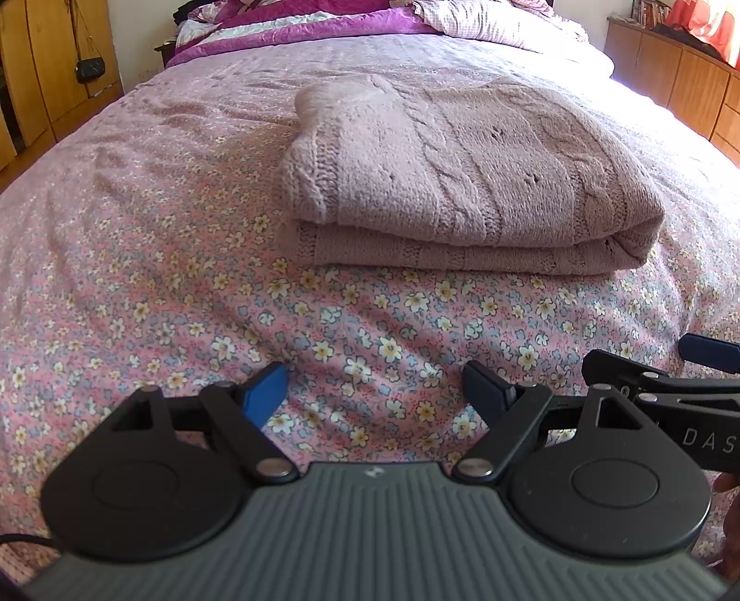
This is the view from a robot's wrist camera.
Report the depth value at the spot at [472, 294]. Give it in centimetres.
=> 16.0 centimetres.
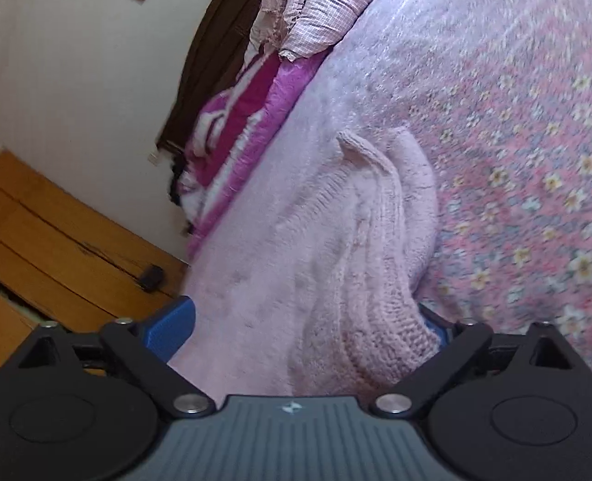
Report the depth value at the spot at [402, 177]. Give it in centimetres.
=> 18.9 centimetres.
